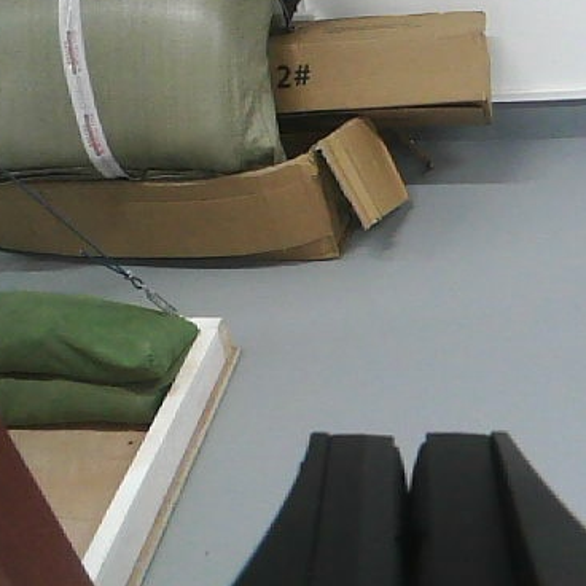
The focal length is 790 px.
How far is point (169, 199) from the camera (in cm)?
166.0
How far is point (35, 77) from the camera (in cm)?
156.2
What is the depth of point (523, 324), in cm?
153.7
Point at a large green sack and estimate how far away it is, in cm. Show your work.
Position in the image: (82, 338)
Opposite edges: (67, 377), (73, 294)
Size in pixels = sqrt((73 - 67)**2 + (377 - 294)**2) = 83 px
Real size ~ 15.3 cm
Depth = focal length * real size / size in pixels = 790 * 15.3 / 83 = 145.6 cm
